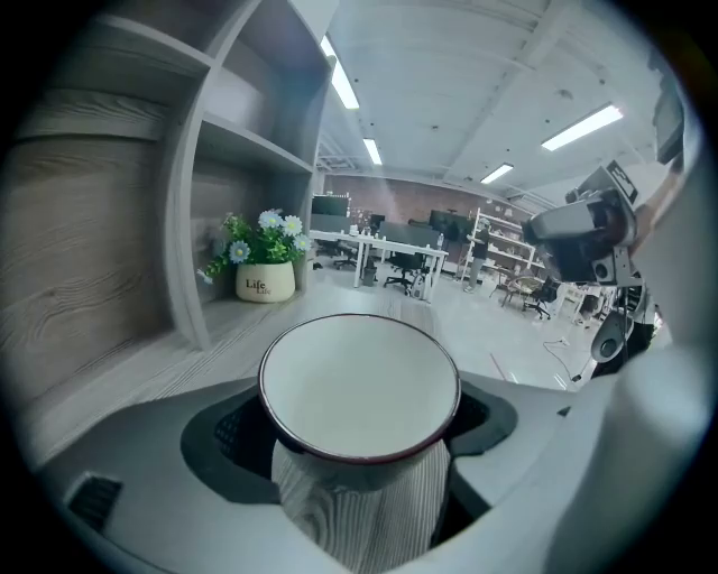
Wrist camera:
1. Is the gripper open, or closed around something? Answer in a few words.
Closed around a cup
2. the depth at the spot at pixel (344, 274) in meters? Format: JSON
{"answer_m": 3.31}
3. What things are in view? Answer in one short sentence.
There is a white cup with a dark rim, a pot of flowers, a shelving unit, a robot arm, and desks and chairs in the background.
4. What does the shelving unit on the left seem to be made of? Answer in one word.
Wood
5. From where the camera stands, is the office desks seen at (386, 246) or the flowerpot seen at (266, 280) closer? Format: JSON
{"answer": "flowerpot"}
6. Give me the direct distance from the spot at pixel (344, 274) to the flowerpot seen at (266, 280). [meters] Format: JSON
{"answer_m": 3.01}
